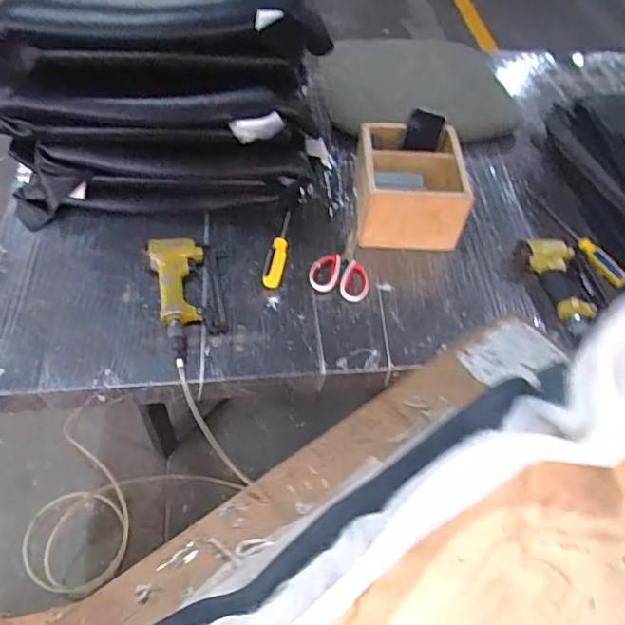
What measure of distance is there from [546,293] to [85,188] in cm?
92.7

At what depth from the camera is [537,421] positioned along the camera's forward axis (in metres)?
0.426

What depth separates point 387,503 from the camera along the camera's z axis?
0.375 metres

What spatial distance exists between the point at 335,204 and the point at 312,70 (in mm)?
443

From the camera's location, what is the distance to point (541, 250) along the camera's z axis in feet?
3.583

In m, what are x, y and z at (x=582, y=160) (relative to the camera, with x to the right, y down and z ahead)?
(0.639, -0.361, 1.267)

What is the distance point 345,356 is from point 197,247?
0.346 meters

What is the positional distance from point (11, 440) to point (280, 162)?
4.211 feet

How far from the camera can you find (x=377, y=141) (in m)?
1.105

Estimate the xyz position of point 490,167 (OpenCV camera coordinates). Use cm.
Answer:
(45.5, -37.0, 136.8)

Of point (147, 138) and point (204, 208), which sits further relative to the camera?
point (204, 208)

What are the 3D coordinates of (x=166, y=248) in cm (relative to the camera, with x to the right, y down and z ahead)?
(-26.6, -11.7, 97.9)

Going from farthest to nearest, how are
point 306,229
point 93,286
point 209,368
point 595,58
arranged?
point 595,58 → point 306,229 → point 93,286 → point 209,368

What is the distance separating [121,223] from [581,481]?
98.9cm

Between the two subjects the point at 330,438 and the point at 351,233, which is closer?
the point at 330,438

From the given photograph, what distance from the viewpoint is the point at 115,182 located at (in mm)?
1047

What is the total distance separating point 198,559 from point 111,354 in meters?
0.540

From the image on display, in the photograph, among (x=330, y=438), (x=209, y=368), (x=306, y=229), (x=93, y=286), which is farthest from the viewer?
(x=306, y=229)

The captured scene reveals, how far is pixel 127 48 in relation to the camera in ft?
2.850

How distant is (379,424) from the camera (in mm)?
514

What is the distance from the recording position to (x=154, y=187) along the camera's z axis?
1.062 metres

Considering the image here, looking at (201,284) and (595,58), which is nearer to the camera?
(201,284)

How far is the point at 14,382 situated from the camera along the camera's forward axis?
84.8 cm
